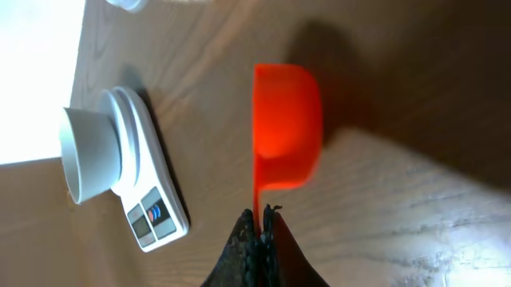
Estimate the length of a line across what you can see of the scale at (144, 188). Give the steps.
Physical size: about 20.3 cm
Opposite edges: (108, 90), (163, 244)
Size in pixels = sqrt((163 - 108)^2 + (244 - 90)^2) = 164 px
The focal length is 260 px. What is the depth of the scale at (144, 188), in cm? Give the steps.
Distance = focal length * physical size / size in pixels = 260 * 20.3 / 164 = 32.2 cm
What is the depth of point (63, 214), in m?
0.93
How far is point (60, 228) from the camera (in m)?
0.91
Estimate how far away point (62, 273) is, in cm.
85.9
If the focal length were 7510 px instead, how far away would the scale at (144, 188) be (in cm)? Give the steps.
Distance = focal length * physical size / size in pixels = 7510 * 20.3 / 164 = 929.6 cm
